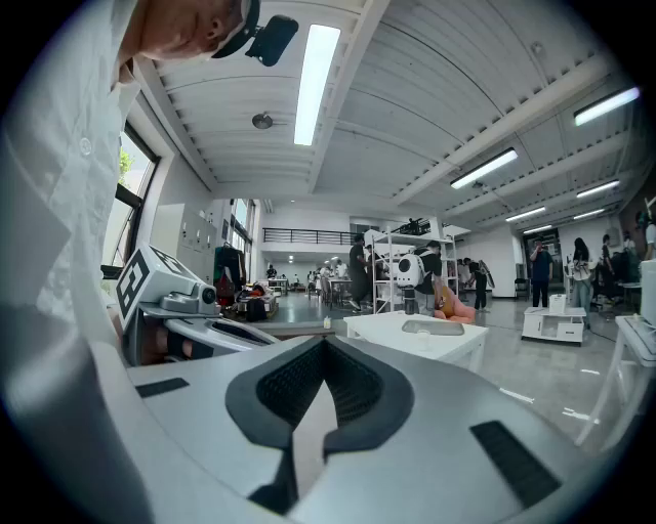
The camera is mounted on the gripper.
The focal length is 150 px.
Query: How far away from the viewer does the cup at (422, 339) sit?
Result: About 559 mm.
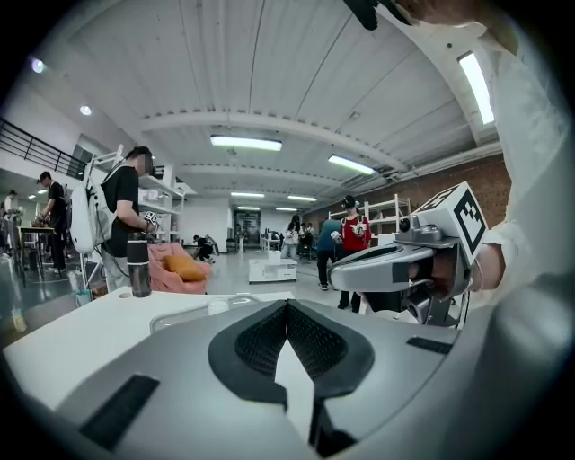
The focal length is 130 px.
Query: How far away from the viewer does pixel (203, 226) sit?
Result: About 5272 mm.
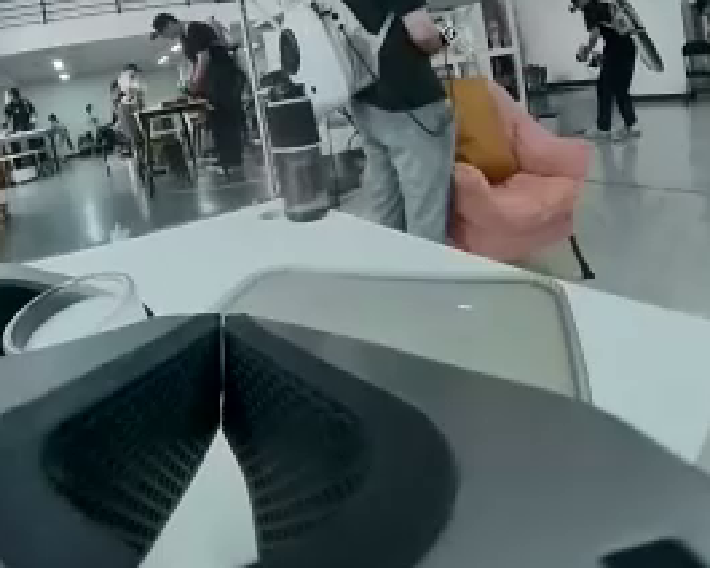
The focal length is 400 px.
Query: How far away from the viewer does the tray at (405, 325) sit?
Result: About 436 mm.
